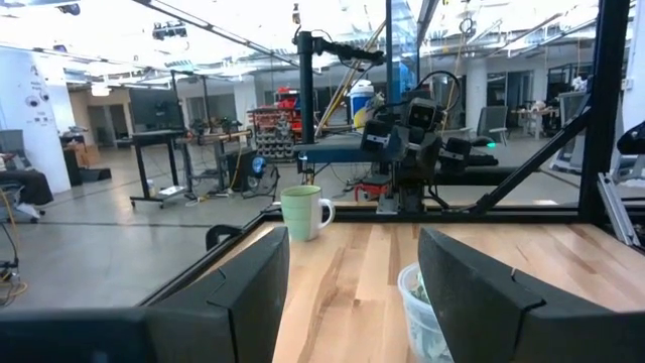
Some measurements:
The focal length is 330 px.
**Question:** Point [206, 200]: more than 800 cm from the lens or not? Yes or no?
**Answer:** No.

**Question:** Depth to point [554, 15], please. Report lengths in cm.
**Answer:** 369.5

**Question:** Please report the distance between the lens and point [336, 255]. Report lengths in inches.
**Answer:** 19.9

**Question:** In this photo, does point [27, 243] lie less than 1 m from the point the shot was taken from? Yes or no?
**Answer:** No.

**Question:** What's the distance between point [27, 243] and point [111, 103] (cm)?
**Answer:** 254.6

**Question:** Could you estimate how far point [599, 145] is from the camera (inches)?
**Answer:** 21.4

